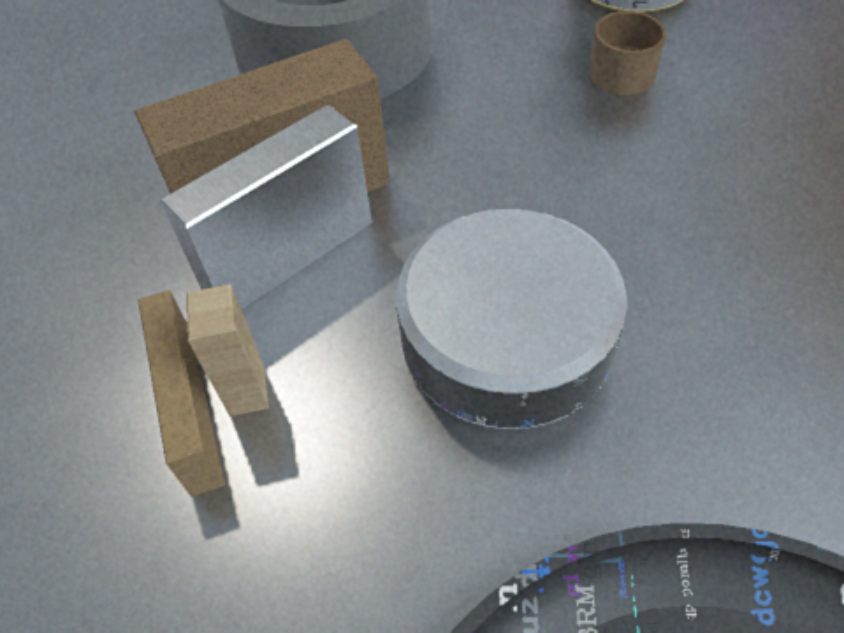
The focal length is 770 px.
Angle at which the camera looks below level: 54°
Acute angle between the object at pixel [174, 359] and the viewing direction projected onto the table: 15°
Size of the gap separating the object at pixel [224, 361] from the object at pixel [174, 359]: 0.7 cm
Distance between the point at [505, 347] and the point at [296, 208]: 10.5 cm
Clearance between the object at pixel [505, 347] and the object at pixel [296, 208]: 4.4 cm
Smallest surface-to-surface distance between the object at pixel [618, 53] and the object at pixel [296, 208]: 14.7 cm
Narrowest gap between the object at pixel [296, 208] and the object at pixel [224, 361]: 2.6 cm
